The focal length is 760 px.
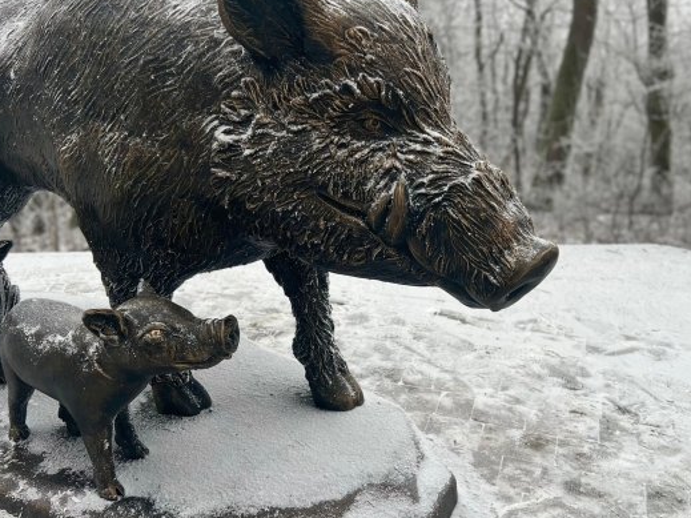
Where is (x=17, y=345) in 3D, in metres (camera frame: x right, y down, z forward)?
(-1.02, 0.27, 2.42)

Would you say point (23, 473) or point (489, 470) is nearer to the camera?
point (23, 473)

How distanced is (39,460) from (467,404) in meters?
1.95

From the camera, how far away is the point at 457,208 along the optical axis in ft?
6.22

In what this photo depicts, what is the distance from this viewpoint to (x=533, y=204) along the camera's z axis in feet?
38.8

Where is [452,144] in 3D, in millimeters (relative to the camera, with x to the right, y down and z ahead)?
(283, -304, 2005)

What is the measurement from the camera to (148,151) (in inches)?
91.6

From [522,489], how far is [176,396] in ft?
4.49

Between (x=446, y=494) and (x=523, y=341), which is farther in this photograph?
(x=523, y=341)

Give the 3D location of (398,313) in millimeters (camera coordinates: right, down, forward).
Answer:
(356, 362, 5060)

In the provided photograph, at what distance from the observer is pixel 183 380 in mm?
2860

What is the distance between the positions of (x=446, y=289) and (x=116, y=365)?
0.96 metres

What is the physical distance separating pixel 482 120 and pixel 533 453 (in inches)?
506

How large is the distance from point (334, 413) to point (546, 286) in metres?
3.41

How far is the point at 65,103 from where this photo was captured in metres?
2.55

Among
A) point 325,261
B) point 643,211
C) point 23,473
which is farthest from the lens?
point 643,211

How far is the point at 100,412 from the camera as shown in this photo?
2.30 m

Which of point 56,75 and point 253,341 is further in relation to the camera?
point 253,341

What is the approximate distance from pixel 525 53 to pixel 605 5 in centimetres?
287

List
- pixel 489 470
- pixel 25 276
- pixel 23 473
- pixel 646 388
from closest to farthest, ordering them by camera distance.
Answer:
pixel 23 473, pixel 489 470, pixel 646 388, pixel 25 276

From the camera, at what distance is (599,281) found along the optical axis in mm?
6198

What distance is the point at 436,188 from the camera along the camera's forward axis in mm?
1919

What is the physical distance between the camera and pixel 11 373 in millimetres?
2596
